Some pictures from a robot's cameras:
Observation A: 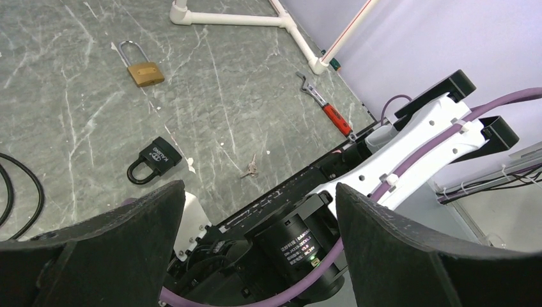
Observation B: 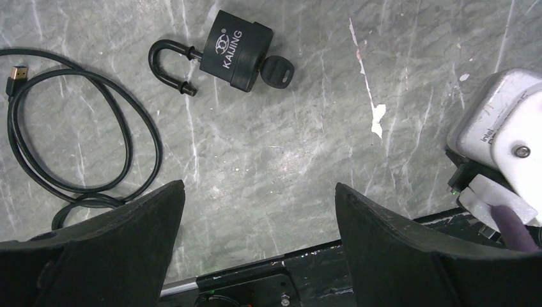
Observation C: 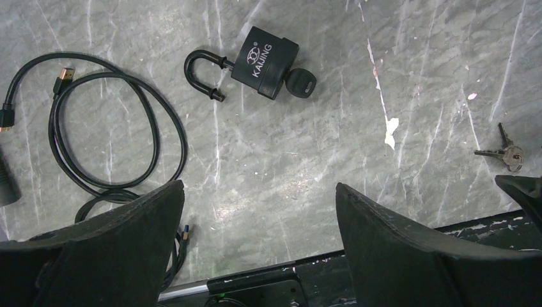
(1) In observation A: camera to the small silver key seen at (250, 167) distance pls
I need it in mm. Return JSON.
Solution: {"result_mm": 578}
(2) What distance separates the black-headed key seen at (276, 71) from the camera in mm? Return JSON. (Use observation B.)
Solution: {"result_mm": 240}
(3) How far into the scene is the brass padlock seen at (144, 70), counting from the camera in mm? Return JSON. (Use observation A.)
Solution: {"result_mm": 549}
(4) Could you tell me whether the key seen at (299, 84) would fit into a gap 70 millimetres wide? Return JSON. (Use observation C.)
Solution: {"result": true}
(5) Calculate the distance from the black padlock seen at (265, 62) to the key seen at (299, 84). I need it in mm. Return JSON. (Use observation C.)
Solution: {"result_mm": 38}
